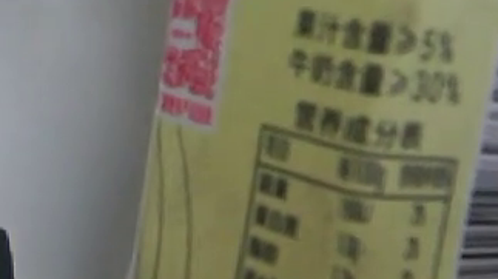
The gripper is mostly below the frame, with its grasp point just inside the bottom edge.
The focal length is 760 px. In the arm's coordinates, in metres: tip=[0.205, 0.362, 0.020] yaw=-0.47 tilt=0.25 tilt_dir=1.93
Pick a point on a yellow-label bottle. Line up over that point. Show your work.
Yellow-label bottle: at (389, 119)
Spot straight below the gripper: (259, 276)
Error right in the picture ≈ 0.018 m
Error up in the picture ≈ 0.033 m
Picture right, in the arm's axes = (cos(yaw), sin(yaw)) = (cos(-0.47), sin(-0.47)) = (0.892, -0.453)
Picture up, in the arm's axes = (-sin(yaw), cos(yaw)) = (0.453, 0.892)
Move = error right · picture right + error up · picture up = 0.018 · (0.892, -0.453) + 0.033 · (0.453, 0.892) = (0.031, 0.021) m
New position = tip + move = (0.205, 0.362) + (0.031, 0.021) = (0.236, 0.383) m
Length of the move = √(0.031² + 0.021²) = 0.037 m
Already lined up (within 0.02 m)? 0.037 ≥ 0.02, so no
